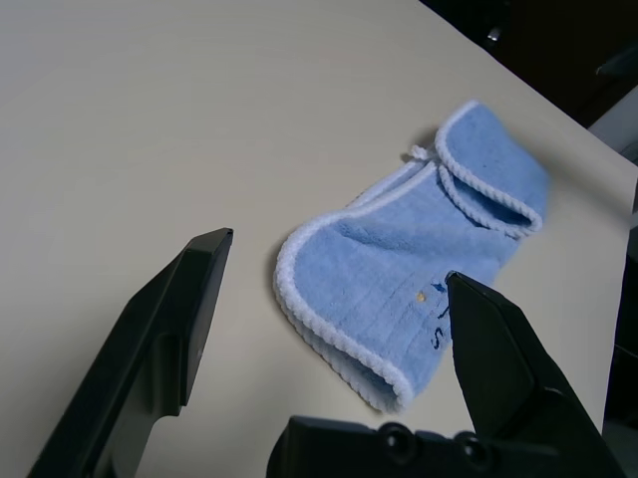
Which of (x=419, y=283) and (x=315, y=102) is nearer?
(x=419, y=283)

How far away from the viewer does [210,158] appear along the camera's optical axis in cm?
24.8

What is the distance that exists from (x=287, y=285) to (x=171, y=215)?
7.5 cm

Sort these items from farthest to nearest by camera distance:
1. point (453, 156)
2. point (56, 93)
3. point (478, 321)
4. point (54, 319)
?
1. point (453, 156)
2. point (56, 93)
3. point (54, 319)
4. point (478, 321)

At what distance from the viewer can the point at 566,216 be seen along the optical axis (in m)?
0.36

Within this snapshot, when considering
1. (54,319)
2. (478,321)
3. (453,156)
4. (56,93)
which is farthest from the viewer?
(453,156)

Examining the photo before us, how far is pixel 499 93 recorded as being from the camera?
1.631 feet

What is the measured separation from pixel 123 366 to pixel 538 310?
0.920ft

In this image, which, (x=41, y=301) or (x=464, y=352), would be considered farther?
(x=41, y=301)

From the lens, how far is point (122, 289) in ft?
0.59

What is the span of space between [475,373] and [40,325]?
0.17m

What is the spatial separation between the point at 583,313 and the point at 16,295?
1.132 ft

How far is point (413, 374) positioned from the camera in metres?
0.19

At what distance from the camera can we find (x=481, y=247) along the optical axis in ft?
0.90

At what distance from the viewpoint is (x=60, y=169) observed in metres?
0.20

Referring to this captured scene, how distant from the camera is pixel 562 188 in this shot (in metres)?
0.40

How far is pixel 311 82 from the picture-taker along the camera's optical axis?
348mm

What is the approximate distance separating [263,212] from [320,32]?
0.893ft

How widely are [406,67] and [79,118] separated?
1.135 feet

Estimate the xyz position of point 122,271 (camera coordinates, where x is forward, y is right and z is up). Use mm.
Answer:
(185, -93, -14)

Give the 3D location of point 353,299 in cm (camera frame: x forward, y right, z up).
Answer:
(21.1, 1.9, -3.1)

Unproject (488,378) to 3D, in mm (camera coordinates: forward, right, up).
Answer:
(95, 42, -34)

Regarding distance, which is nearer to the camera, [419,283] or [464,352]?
[464,352]
